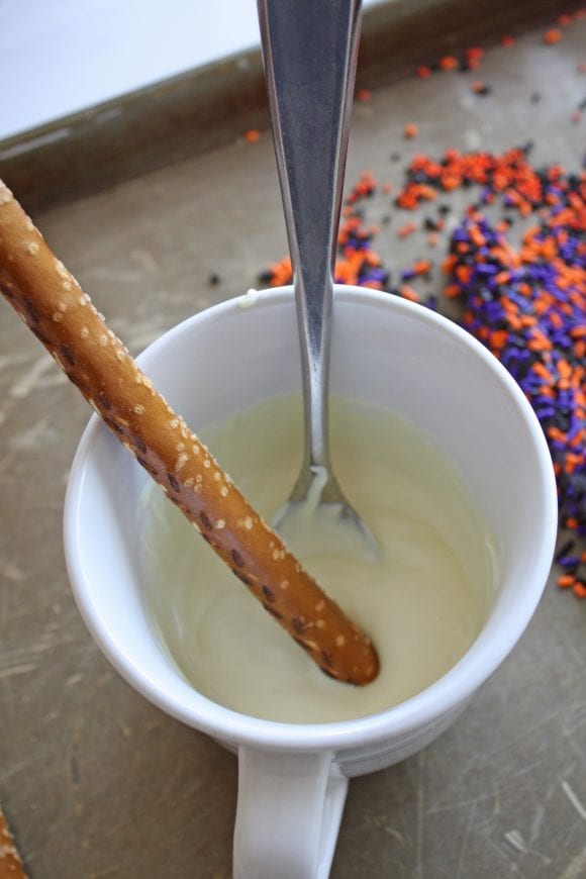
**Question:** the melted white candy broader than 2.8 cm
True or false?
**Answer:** True.

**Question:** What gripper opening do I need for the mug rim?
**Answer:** 7.4 cm.

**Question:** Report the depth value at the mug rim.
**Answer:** 22.7 cm.

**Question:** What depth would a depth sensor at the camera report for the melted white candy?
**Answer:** 30.0 cm.

